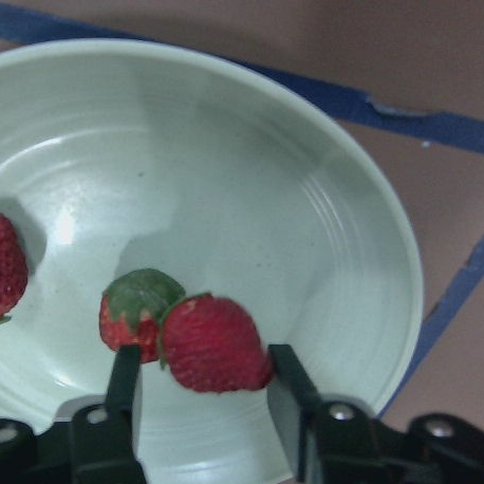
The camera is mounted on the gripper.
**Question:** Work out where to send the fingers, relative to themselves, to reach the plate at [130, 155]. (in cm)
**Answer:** The plate is 2.4 centimeters left, 6.8 centimeters up and 0.8 centimeters forward.

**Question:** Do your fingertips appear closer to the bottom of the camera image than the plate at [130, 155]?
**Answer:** Yes.

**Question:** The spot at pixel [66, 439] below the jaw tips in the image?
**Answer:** Yes.

